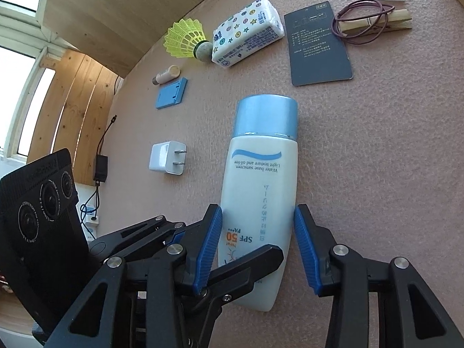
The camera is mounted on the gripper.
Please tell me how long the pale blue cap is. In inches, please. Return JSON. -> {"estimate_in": 1.5}
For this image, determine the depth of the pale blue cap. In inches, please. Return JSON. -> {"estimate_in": 4.8}
